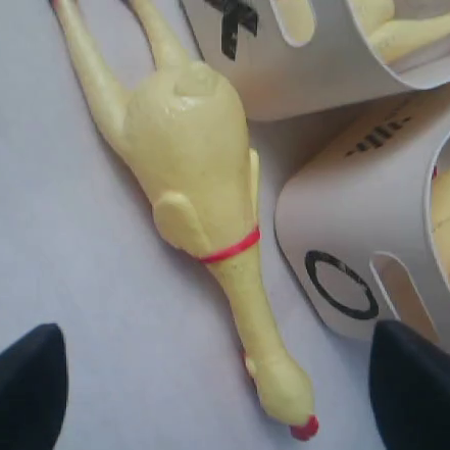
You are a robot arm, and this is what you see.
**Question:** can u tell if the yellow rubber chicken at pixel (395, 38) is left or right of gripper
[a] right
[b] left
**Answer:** [a]

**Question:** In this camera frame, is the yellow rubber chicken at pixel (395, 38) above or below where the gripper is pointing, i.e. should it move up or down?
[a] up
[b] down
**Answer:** [a]

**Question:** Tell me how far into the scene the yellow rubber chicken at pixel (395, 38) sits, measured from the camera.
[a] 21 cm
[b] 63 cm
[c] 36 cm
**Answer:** [c]

